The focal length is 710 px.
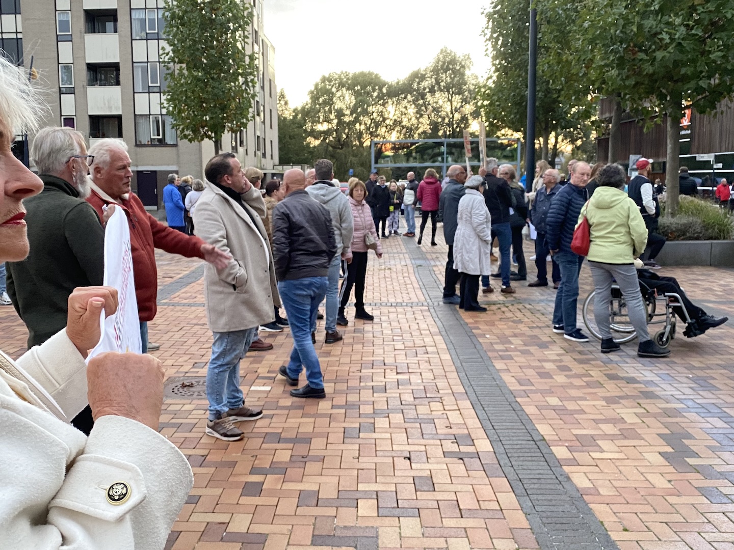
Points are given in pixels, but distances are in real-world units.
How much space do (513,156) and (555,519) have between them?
95.4 ft

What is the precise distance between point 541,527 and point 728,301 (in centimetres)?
778

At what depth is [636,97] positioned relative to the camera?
541 inches

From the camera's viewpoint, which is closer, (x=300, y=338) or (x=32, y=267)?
(x=32, y=267)

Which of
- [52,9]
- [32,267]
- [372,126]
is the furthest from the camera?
[372,126]

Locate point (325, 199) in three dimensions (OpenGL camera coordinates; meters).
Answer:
(-0.47, 0.84, -7.87)

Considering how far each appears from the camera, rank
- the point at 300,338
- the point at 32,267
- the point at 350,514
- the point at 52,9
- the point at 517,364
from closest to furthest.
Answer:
the point at 32,267
the point at 350,514
the point at 300,338
the point at 517,364
the point at 52,9

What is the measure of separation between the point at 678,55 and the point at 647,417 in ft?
30.4

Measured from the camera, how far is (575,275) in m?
8.23

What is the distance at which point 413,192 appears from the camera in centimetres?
2448

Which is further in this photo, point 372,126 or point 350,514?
point 372,126

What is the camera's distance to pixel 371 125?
216 feet

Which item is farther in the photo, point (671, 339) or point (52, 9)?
point (52, 9)

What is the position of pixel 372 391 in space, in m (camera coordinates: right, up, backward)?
(0.05, -1.01, -6.13)

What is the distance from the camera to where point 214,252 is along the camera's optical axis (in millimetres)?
4220

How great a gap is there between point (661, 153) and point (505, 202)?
27.8m

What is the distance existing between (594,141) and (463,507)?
57.0 metres

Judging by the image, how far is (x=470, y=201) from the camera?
32.3ft

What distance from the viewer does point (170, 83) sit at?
22298mm

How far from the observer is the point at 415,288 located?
1207 centimetres

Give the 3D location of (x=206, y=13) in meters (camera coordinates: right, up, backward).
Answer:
(-4.85, 7.90, -21.10)

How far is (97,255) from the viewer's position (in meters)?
3.03

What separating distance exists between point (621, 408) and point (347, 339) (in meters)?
3.39
